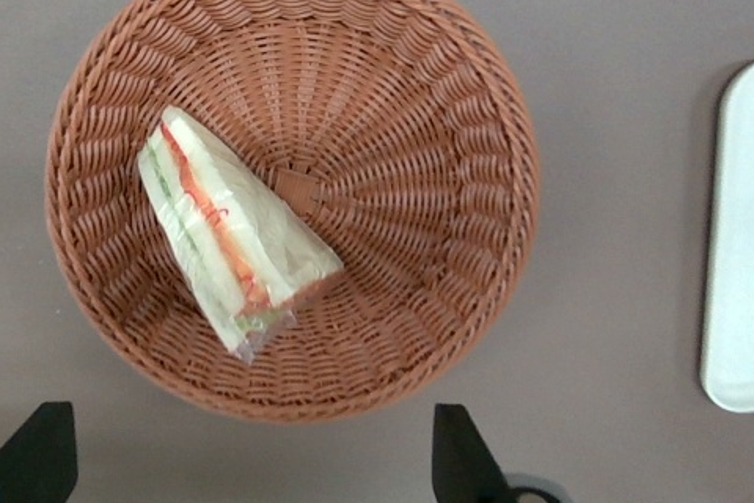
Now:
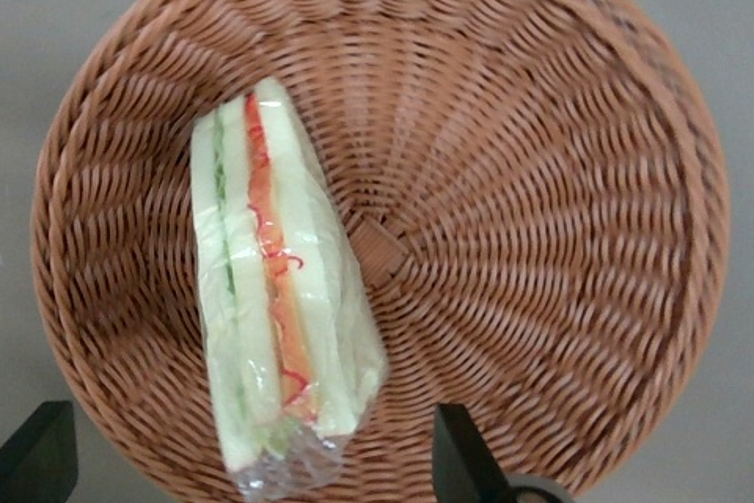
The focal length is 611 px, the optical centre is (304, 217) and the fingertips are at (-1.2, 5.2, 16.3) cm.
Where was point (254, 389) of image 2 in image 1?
[224, 296]
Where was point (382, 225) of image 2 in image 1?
[291, 169]
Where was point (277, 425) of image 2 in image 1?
[246, 310]
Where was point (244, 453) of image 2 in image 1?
[234, 337]
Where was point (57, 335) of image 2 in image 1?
[110, 335]
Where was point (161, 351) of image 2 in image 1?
[188, 324]
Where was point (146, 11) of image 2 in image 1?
[69, 101]
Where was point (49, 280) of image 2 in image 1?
[88, 301]
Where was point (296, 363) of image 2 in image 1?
[243, 270]
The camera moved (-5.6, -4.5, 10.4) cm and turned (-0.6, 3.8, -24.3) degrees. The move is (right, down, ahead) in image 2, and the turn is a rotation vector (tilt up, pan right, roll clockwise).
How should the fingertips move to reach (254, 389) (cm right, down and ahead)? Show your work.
Same point in image 1: (224, 296)
Lens distortion: small
Corrected for the turn = (224, 296) rotated by (0.6, -3.8, 24.3) degrees = (159, 242)
Disparity in y = 242 - 389 = -147 px
Pixels from centre = 242 - 217 = 25 px
Depth = (focal length * move down - pixels from centre * move ahead) / disparity = (611 * (-4.5) - 25 * 10.4) / (-147) = (-2749.5 - 260) / (-147) = -3009.5 / (-147) = 20.5 cm
Right of the camera = (x - centre x) * depth / focal length = (254 - 304) * 20.5 / 611 = -1.7 cm
Down from the camera = (y - centre y) * depth / focal length = (389 - 217) * 20.5 / 611 = 5.8 cm
From the fingertips = (right, down, depth) - fingertips = (-1.7, 5.8, 20.5) - (-1.2, 5.2, 16.3) = (-0.5, 0.6, 4.2) cm
Between the fingers? no
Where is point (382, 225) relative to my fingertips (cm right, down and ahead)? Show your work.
Same point in image 1: (291, 169)
Lens distortion: small
Corrected for the turn = (291, 169) rotated by (0.6, -3.8, 24.3) degrees = (274, 153)
Disparity in x = 274 - 382 = -108 px
Pixels from centre = 274 - 304 = -30 px
Depth = (focal length * move right - pixels from centre * move ahead) / disparity = (611 * (-5.6) - (-30) * 10.4) / (-108) = (-3421.6 - (-312)) / (-108) = -3109.6 / (-108) = 28.8 cm
Right of the camera = (x - centre x) * depth / focal length = (382 - 304) * 28.8 / 611 = 3.7 cm
Down from the camera = (y - centre y) * depth / focal length = (225 - 217) * 28.8 / 611 = 0.4 cm
From the fingertips = (right, down, depth) - fingertips = (3.7, 0.4, 28.8) - (-1.2, 5.2, 16.3) = (4.9, -4.8, 12.5) cm
Between the fingers? no
